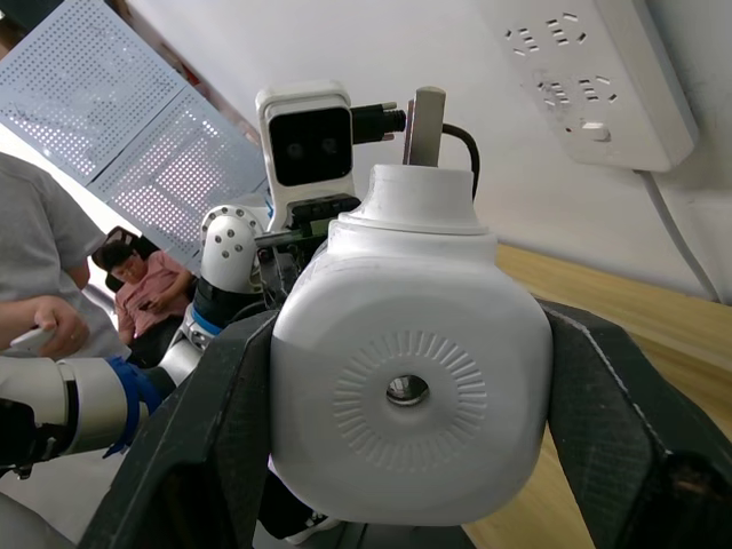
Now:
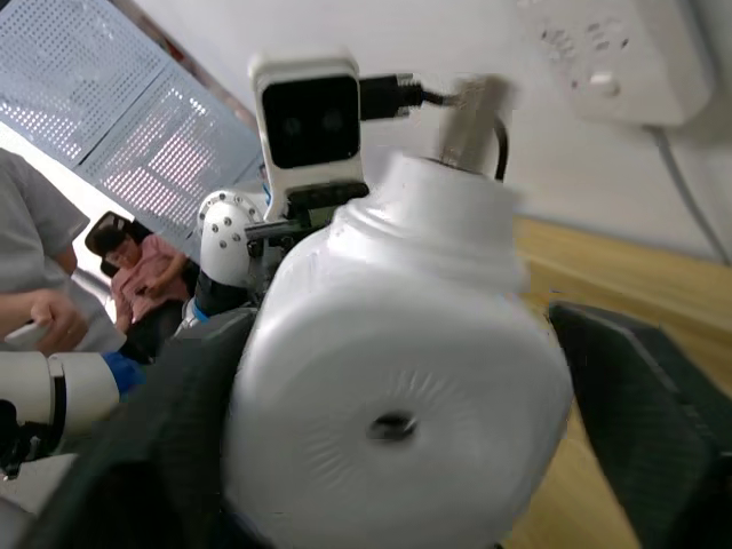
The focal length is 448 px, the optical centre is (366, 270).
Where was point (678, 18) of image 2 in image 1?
[660, 79]
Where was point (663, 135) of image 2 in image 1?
[652, 179]
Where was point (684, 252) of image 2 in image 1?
[676, 288]
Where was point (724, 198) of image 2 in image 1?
[711, 239]
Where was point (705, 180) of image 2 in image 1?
[692, 221]
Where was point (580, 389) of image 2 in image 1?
on the gripper
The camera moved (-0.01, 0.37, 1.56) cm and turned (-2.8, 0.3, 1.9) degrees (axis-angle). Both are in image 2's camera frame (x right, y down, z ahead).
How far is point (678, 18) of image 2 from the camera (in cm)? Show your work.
In image 1: (660, 79)
Lens distortion: small
Without the rotation = (660, 79) rotated by (2.8, -0.3, -1.9) degrees = (656, 43)
Parallax in y = 43 − 18 = 25 px
Pixels from centre = 43 − 270 = -227 px
Depth = (focal length × move down − pixels from centre × move ahead) ÷ parallax = (448 × 0.37 − (-227) × 1.56) ÷ 25 = (165.76 − (-354.12)) ÷ 25 = 519.88 ÷ 25 = 20.8 cm
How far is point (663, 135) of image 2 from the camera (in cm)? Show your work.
In image 1: (652, 179)
Lens distortion: small
Without the rotation = (652, 179) rotated by (2.8, -0.3, -1.9) degrees = (648, 147)
Parallax in x = 648 − 663 = -15 px
Pixels from centre = 648 − 366 = 282 px
Depth = (focal length × move right − pixels from centre × move ahead) ÷ parallax = (448 × (-0.01) − 282 × 1.56) ÷ (-15) = (-4.48 − 439.92) ÷ (-15) = -444.4 ÷ (-15) = 29.6 cm
